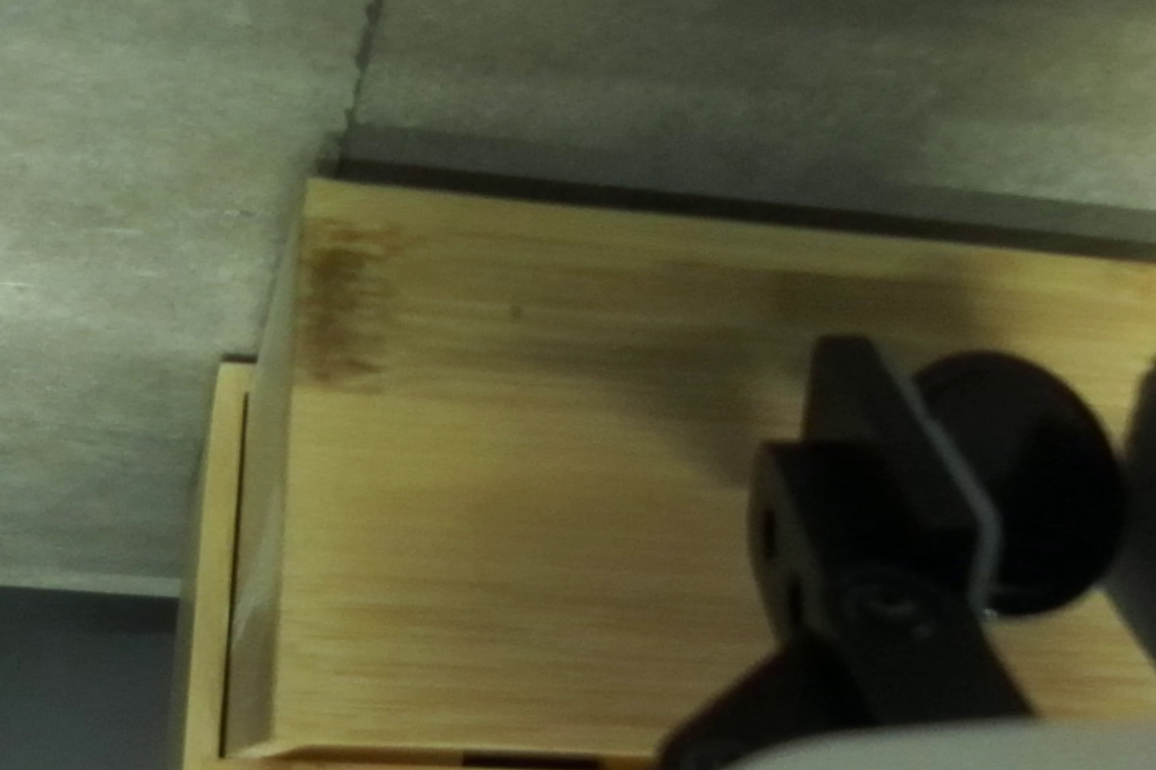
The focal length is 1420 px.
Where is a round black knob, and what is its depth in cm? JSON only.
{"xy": [1033, 485], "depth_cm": 15.6}
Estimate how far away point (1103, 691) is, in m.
0.18
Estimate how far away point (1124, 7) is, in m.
0.16
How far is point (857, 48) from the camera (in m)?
0.17
